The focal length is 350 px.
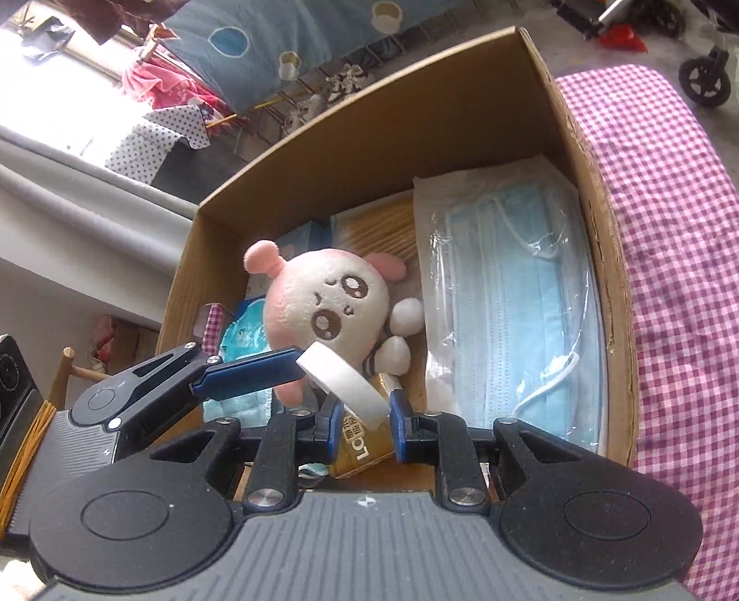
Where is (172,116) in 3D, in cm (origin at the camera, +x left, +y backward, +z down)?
(83.2, -112.5, -84.7)

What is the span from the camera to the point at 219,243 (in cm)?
36.8

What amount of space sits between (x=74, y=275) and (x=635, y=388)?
1.31 meters

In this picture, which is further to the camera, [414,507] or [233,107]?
[233,107]

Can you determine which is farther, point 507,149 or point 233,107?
point 233,107

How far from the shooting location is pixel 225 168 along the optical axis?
54.82 inches

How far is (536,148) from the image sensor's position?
20.8 centimetres

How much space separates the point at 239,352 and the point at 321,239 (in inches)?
5.43

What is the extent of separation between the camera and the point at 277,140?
1.66 m

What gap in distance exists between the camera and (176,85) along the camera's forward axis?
1.38 metres

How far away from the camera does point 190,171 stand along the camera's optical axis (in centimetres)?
122.5

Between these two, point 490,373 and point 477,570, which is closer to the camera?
point 477,570

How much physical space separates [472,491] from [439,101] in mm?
220

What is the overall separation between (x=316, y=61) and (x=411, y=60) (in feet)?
1.49

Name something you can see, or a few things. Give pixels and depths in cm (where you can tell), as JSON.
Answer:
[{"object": "gold packet", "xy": [360, 450], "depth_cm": 22.0}, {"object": "pink plush toy", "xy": [323, 300], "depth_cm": 21.4}, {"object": "open cardboard box", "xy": [614, 296]}, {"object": "pink checked cloth", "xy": [683, 231]}]

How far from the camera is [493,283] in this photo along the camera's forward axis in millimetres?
207

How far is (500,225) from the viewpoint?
21.3 centimetres

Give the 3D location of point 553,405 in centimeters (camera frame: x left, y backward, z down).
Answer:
(-9.9, -16.0, 4.8)
